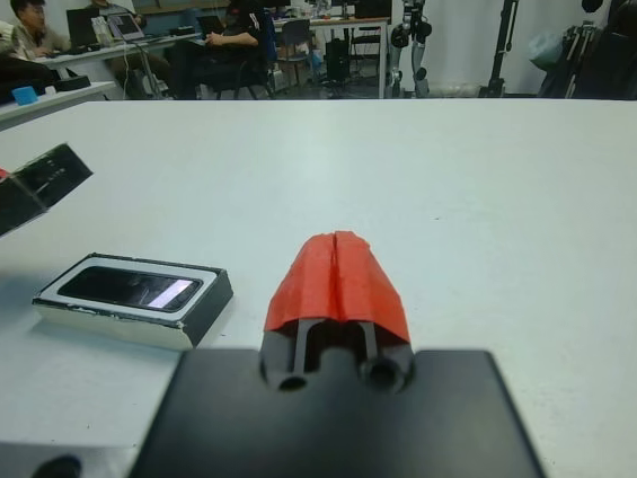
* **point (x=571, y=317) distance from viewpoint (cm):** 17.5
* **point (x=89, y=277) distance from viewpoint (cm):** 21.0
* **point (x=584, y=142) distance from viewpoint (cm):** 40.8
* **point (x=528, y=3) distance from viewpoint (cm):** 266.2
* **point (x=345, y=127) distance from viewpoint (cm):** 52.1
